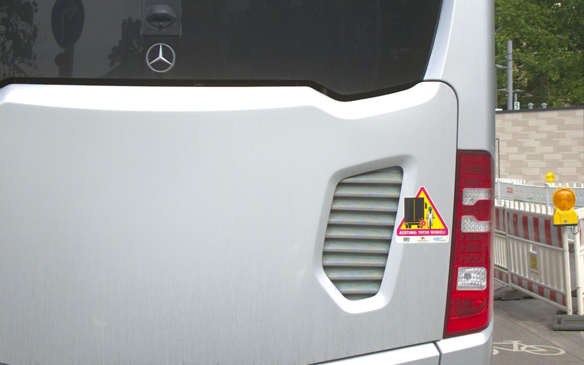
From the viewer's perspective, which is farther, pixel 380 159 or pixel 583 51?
pixel 583 51

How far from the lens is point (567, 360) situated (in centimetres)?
851

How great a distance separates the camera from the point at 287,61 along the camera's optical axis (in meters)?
3.83

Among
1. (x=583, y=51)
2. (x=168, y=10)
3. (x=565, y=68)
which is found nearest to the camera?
(x=168, y=10)

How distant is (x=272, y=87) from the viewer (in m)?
3.84

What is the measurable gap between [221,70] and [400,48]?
2.11 feet

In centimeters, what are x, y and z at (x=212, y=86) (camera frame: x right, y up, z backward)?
(-28, 34, -382)

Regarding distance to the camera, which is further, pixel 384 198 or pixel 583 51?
pixel 583 51

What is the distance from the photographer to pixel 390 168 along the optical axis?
381 centimetres

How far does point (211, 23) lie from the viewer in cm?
383

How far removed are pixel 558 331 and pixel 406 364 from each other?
6570 millimetres

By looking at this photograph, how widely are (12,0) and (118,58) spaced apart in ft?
1.42

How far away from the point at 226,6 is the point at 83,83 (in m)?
0.57

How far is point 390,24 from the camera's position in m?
3.86

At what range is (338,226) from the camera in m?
3.88

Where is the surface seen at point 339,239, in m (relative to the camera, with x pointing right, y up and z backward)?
(0.17, -0.20, -3.85)

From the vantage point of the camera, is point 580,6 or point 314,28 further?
point 580,6

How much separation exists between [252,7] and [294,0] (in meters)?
0.17

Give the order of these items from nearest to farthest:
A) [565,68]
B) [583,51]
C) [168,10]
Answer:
1. [168,10]
2. [565,68]
3. [583,51]

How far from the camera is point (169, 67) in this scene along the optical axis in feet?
12.6

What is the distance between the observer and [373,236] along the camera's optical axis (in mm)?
3849

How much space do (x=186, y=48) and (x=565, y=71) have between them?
2776 inches

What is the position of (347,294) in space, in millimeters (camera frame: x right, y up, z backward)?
(200, -403, -3885)
